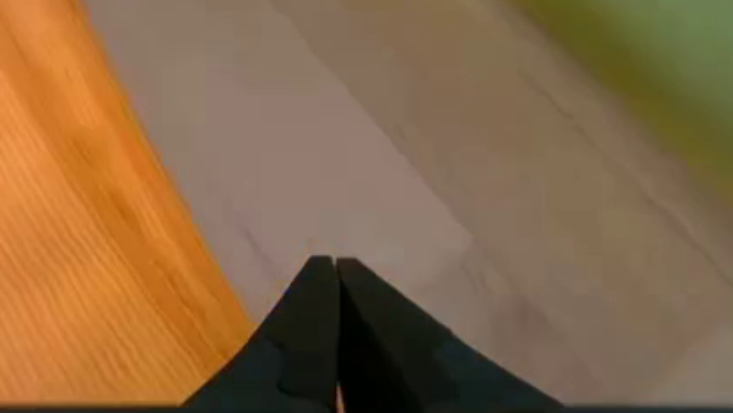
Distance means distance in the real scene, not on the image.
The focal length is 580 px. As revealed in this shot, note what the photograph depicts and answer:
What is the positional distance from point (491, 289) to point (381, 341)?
0.08 metres

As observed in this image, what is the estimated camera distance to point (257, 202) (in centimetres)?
14.5

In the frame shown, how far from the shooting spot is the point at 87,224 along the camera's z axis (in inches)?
5.34

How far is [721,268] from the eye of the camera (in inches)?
6.11

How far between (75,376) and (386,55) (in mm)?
118

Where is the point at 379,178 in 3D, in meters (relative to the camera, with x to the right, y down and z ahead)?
(0.003, -0.008, 0.153)

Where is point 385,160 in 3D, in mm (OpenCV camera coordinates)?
(4, -12, 155)

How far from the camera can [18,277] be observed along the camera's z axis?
0.13 m

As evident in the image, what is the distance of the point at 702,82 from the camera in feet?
0.54

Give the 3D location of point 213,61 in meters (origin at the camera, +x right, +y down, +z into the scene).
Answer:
(-0.044, -0.042, 0.160)

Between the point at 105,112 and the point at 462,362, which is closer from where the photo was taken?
the point at 462,362

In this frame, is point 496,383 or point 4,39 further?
point 4,39

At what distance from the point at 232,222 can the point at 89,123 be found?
0.161 ft

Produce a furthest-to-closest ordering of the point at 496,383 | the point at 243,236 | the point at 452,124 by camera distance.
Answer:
the point at 452,124
the point at 243,236
the point at 496,383

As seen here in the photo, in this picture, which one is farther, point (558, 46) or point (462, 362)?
point (558, 46)

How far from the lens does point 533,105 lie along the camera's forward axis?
16.8cm

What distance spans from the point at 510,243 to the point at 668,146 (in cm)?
5.6

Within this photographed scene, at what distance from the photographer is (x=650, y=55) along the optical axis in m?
0.17

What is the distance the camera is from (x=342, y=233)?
145 mm

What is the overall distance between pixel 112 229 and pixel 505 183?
102 millimetres

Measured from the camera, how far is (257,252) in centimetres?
14.0

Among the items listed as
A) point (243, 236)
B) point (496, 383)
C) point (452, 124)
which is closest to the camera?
point (496, 383)

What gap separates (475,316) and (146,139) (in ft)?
0.31
